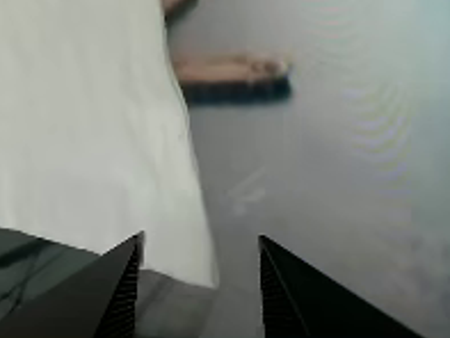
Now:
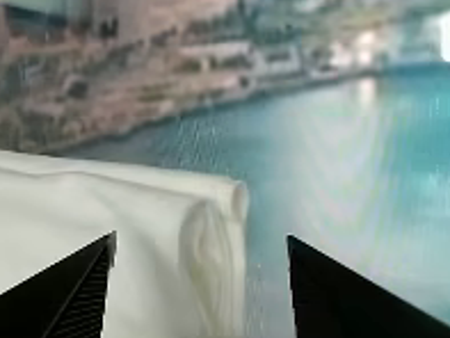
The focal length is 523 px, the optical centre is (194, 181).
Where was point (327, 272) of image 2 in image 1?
on the gripper
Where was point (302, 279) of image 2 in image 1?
on the gripper
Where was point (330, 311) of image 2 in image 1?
on the gripper
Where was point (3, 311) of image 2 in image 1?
on the gripper
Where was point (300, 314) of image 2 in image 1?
on the gripper
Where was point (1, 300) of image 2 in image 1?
on the gripper
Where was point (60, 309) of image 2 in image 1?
on the gripper
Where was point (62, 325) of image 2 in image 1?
on the gripper
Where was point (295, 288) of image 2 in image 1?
on the gripper
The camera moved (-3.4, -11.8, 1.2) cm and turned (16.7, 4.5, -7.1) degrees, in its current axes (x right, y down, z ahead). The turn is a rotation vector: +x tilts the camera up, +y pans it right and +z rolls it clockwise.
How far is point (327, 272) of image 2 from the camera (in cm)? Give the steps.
Same point in image 1: it moves with the camera, so can't triangulate
Depth ≈ 16.1 cm
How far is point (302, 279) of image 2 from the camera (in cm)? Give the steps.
Same point in image 1: it moves with the camera, so can't triangulate
Depth ≈ 17.4 cm
